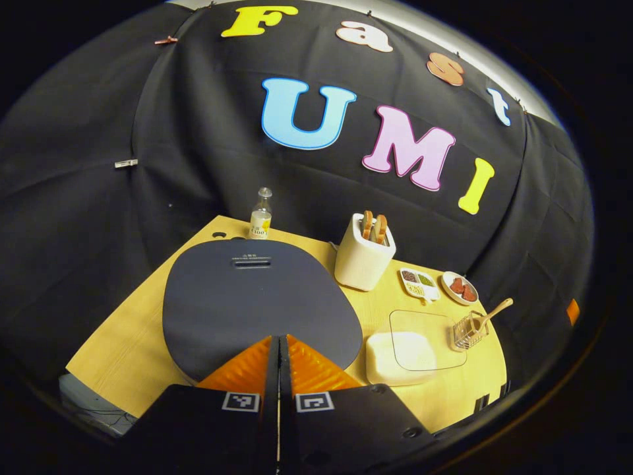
### From the camera's point of view, is the toaster at (362, 261) or the table at (133, 342) farther away?
the toaster

### From the camera's point of view, is the rice cooker lid at (258, 297) or point (289, 270) farther away?
point (289, 270)

### From the camera's point of view, is point (318, 158) or point (313, 310) farther away?
point (318, 158)

### From the camera's point of view, is point (295, 388) or point (371, 221) farther away?
point (371, 221)

### From the camera's point of view, is point (221, 89) or point (393, 379) farther away?
point (221, 89)

### Please compute the straight-line distance between the toaster at (362, 261) and point (221, 89). (Unit: cm)
approx. 85 cm

### How far does the table at (133, 342) sit from the rice cooker lid at (258, 297) in cm?
approx. 28 cm

